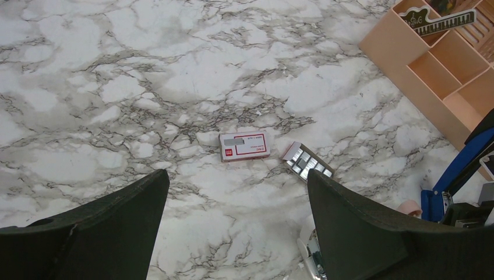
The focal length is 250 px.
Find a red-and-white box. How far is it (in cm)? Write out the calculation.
Position in the image: (244, 145)
Opposite edges: (220, 148), (267, 144)
Apparent size = sqrt((267 - 220)^2 + (148 - 144)^2) = 47 px
True size: about 6.6 cm
Depth = focal length * true size / apparent size = 250 * 6.6 / 47 = 35.1 cm
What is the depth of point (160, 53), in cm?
38.5
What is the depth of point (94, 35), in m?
0.374
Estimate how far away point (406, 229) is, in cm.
6.1
